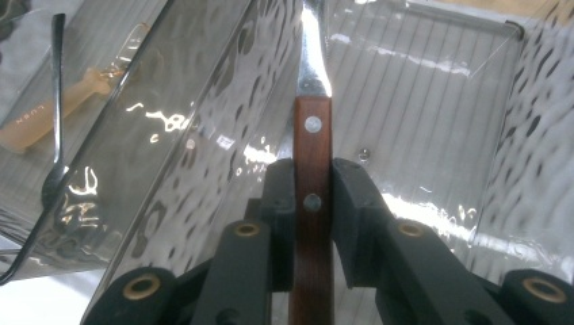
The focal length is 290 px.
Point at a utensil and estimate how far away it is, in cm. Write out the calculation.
Location: (312, 294)
Edges: (295, 162), (329, 162)
Span in the image = 329 - 295 = 34 px
Actual span ≈ 1.1 cm
Depth = focal length × actual span / span in the image = 290 × 1.1 / 34 = 9.4 cm
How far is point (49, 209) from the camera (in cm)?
11.9
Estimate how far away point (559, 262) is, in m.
0.109
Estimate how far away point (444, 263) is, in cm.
5.8
